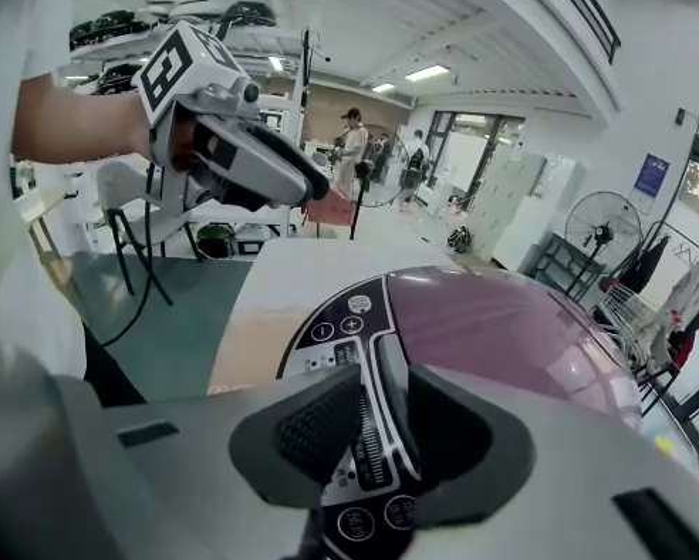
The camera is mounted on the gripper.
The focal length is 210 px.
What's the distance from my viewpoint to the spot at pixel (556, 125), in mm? approx. 1711 mm
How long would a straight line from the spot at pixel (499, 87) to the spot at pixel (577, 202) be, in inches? approx. 96.7 in
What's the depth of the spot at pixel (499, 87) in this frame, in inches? approx. 89.0 in
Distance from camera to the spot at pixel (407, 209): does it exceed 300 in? no
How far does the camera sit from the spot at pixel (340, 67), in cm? approx. 362.6 cm
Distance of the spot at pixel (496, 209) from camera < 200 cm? no
